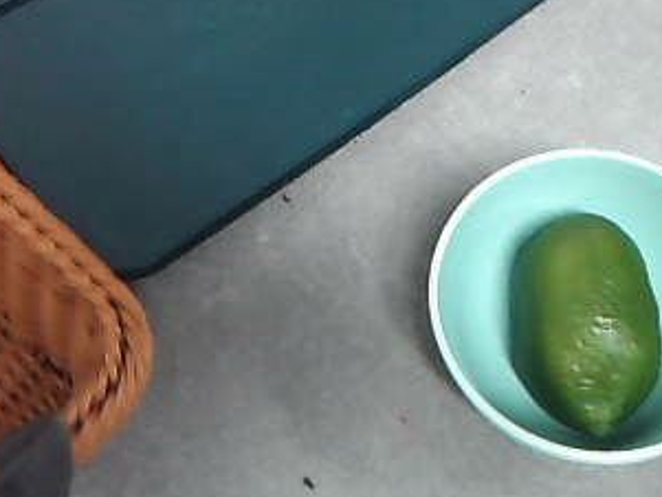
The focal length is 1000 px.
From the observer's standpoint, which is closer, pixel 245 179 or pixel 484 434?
pixel 484 434

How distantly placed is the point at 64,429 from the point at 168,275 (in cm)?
30.3

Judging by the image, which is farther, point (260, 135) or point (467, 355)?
point (260, 135)

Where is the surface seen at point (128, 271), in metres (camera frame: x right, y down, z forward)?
(-0.083, 0.009, 0.425)

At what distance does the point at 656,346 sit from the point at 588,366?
0.094 feet

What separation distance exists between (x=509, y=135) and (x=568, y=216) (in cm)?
7.0

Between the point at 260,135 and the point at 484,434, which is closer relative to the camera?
the point at 484,434

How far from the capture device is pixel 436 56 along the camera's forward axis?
46.1cm

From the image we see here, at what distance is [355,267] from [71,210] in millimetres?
123

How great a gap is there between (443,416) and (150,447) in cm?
11.4

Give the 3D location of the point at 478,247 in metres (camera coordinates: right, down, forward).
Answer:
(0.058, 0.000, 0.391)

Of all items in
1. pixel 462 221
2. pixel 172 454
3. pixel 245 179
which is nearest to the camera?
pixel 462 221

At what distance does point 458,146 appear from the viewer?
0.446 meters

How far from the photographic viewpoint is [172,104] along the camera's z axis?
1.506 ft

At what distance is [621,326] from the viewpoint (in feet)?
1.178

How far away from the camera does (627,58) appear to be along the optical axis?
0.458m

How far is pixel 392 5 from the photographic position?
47.4 centimetres

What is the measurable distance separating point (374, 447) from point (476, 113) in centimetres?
15.9

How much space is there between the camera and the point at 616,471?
384 mm

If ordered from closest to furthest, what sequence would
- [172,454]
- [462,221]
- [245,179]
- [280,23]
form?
[462,221] → [172,454] → [245,179] → [280,23]

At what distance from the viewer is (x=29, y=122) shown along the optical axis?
459 millimetres

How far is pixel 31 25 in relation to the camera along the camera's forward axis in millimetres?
482

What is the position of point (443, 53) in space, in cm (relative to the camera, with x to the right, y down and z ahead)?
(5.2, -9.1, 46.1)
